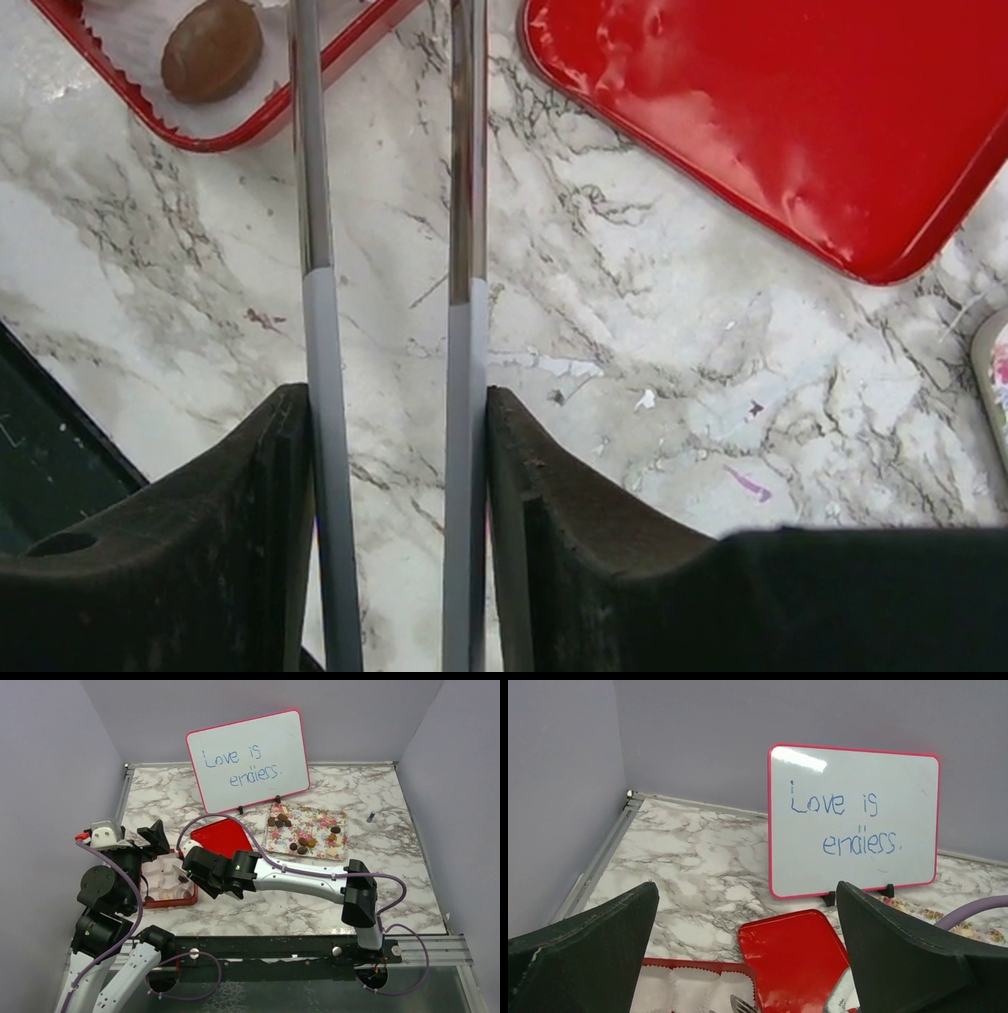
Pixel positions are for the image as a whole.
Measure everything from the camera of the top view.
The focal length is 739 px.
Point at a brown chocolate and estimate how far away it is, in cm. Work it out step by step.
Position in the image: (211, 48)
Edge pixels: (163, 51), (262, 51)
Size in pixels = 262 - 163 = 99 px
Real size ≈ 3.1 cm
Depth = focal length · real size / size in pixels = 739 · 3.1 / 99 = 23.1 cm
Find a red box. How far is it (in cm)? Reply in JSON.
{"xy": [382, 20], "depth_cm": 21.9}
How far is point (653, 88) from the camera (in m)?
0.26
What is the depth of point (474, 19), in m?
0.16
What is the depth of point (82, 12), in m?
0.22
